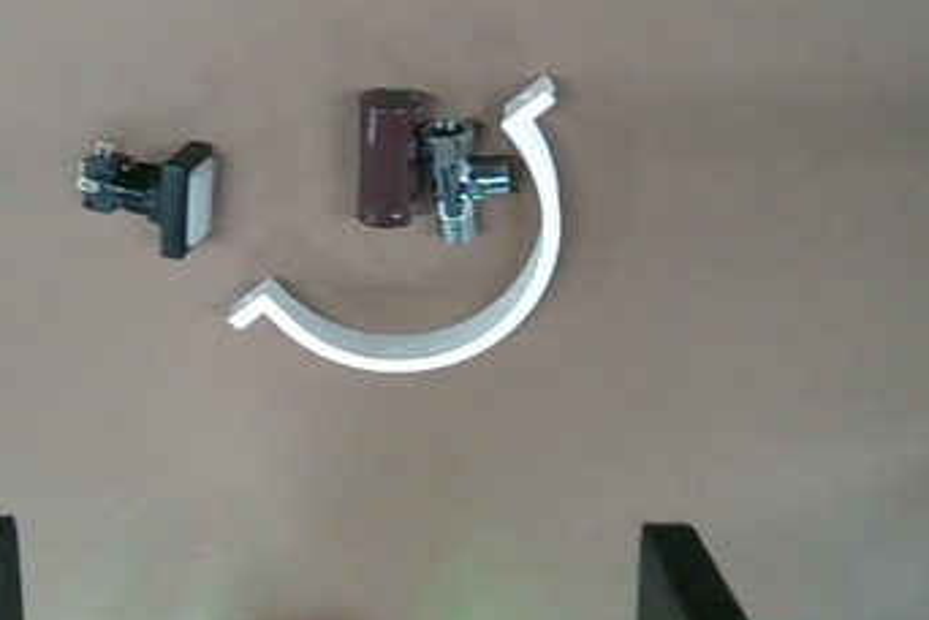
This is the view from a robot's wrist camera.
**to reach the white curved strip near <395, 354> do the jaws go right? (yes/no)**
Yes

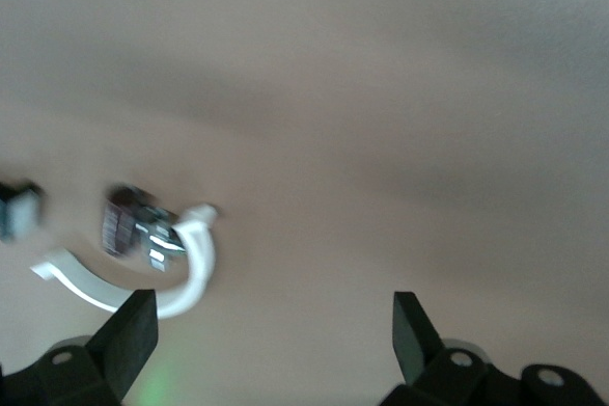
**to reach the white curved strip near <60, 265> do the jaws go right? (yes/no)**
No

